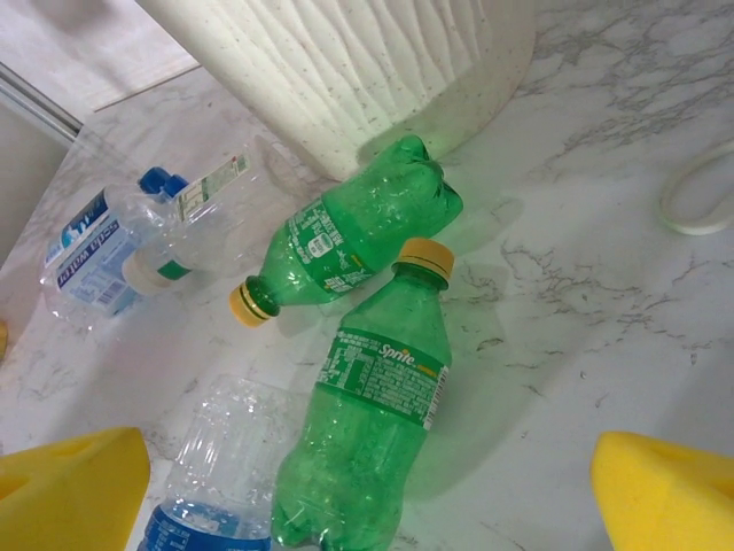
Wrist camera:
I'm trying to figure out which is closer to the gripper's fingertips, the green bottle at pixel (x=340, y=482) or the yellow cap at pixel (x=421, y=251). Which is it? the green bottle
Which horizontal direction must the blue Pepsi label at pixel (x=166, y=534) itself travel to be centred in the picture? right
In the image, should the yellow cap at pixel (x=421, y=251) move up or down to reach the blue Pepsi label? down
